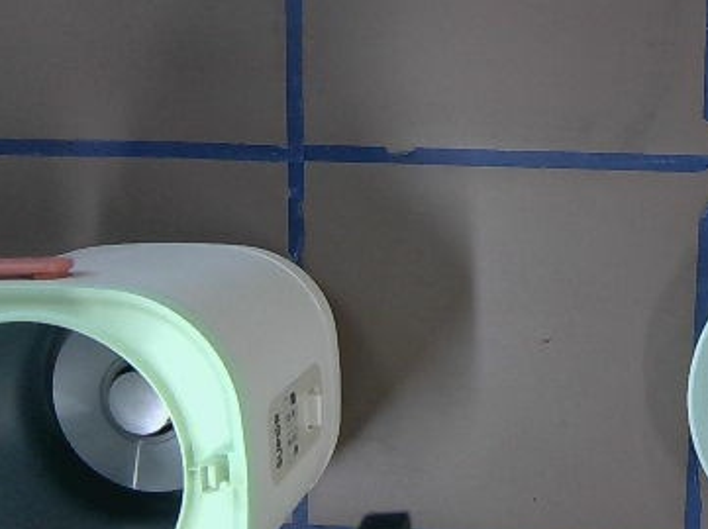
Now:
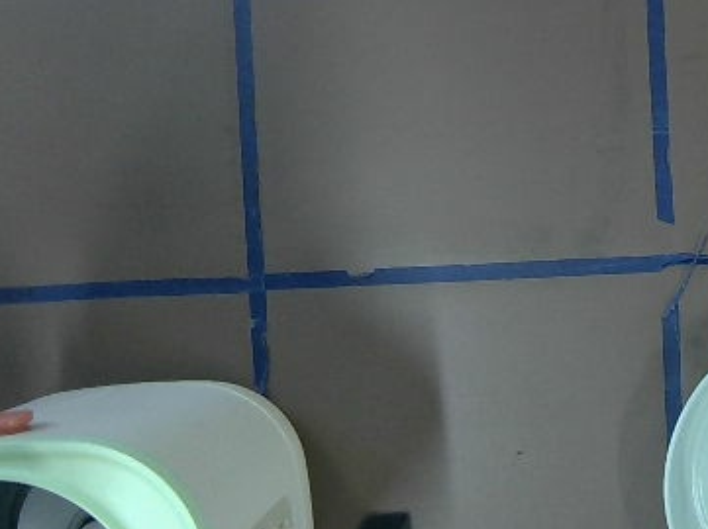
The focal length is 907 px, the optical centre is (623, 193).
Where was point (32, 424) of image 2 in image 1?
[73, 271]
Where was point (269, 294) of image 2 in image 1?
[307, 165]
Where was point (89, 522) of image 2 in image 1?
[125, 371]
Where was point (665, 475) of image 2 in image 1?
[690, 374]
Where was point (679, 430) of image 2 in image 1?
[707, 331]
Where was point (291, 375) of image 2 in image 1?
[325, 246]
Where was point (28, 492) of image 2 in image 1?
[67, 336]
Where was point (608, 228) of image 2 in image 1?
[653, 124]
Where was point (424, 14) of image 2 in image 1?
out of view
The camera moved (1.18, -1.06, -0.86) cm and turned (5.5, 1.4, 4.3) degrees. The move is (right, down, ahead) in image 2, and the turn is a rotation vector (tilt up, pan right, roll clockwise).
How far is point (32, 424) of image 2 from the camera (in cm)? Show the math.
Same point in image 1: (73, 271)
Lens distortion: small
With the camera's turn undone = (73, 271) rotated by (-5.5, -1.4, -4.3) degrees = (44, 405)
Disparity in y = 405 - 424 = -19 px
Pixels from centre = 405 - 193 = 212 px
Depth = (focal length × move down - pixels from centre × move ahead) / disparity = (907 × (-1.06) - 212 × (-0.86)) / (-19) = (-961.42 - (-182.32)) / (-19) = -779.1 / (-19) = 41.0 cm
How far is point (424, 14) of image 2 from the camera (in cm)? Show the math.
Same point in image 1: out of view, so can't triangulate
Depth ≈ 53.1 cm
